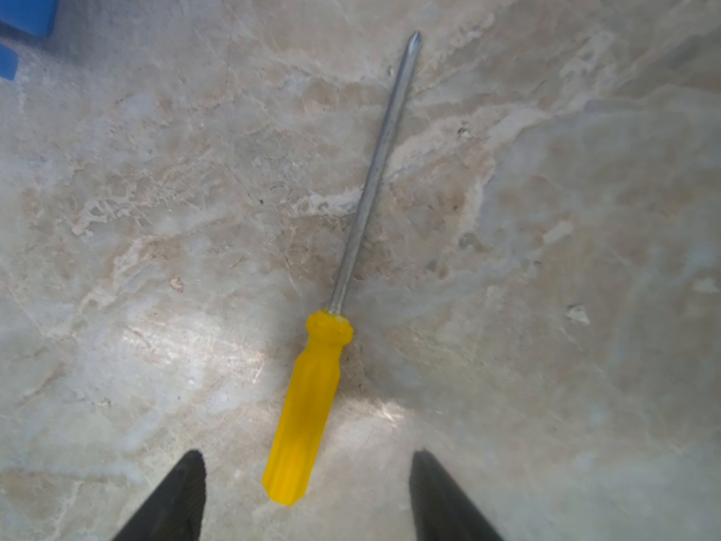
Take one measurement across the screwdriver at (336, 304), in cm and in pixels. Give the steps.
Actual size: about 16.0 cm
Edge pixels: (280, 503), (413, 33)
Apparent size = sqrt((413 - 280)^2 + (503 - 33)^2) = 488 px
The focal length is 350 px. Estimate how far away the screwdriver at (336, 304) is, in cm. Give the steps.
Distance = focal length * actual size / apparent size = 350 * 16.0 / 488 = 11.5 cm
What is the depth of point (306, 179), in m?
0.127
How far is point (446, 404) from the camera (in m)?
0.134
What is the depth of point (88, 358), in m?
0.145
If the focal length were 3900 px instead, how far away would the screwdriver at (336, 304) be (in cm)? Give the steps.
Distance = focal length * actual size / apparent size = 3900 * 16.0 / 488 = 127.9 cm
